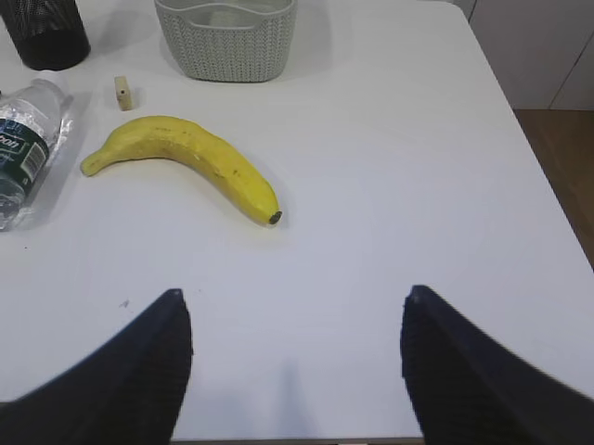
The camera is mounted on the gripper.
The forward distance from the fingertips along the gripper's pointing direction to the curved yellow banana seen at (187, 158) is thirty-one centimetres.
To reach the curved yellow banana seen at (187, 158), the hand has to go left.
